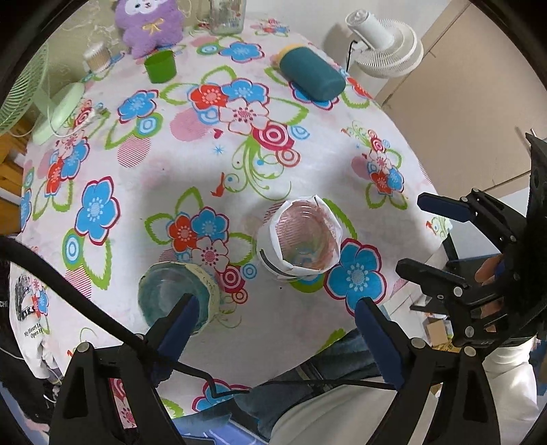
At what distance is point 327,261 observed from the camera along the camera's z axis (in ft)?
0.540

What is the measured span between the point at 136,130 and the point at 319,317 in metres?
0.349

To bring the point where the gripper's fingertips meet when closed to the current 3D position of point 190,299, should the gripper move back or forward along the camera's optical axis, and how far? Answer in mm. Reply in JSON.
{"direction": "back", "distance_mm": 29}

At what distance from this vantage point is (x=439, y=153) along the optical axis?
846 millimetres

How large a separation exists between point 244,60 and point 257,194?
0.274m

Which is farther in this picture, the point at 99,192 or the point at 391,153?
the point at 391,153

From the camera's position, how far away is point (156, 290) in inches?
5.46

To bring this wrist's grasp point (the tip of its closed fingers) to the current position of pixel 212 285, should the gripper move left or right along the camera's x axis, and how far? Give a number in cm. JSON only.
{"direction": "left", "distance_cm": 5.5}

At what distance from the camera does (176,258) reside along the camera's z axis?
0.211 meters

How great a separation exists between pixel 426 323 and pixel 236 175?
138.6cm

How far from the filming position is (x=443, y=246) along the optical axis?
1.107 meters

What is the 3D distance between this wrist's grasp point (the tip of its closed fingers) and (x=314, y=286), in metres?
0.110

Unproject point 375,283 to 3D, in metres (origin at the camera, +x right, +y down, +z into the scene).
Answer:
(0.127, 0.057, 0.241)

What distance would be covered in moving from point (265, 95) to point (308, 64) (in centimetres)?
8.4

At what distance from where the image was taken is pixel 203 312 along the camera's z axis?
0.476 ft

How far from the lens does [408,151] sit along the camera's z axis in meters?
0.294

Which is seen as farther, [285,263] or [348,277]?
[348,277]

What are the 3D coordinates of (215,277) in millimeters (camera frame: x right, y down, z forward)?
(-63, 41, 214)

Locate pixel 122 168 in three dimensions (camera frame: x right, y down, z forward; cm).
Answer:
(-20.3, -9.4, 21.4)

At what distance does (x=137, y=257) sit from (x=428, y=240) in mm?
405

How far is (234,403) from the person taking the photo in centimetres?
37.9

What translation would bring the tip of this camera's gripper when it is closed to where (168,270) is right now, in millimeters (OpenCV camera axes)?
(-80, -11, 12)

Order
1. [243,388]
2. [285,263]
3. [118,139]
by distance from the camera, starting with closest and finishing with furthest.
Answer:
1. [285,263]
2. [243,388]
3. [118,139]

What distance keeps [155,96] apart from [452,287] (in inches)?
16.71

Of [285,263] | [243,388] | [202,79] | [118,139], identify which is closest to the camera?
[285,263]

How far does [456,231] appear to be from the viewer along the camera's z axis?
39.43 inches

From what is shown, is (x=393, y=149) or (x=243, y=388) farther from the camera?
(x=393, y=149)
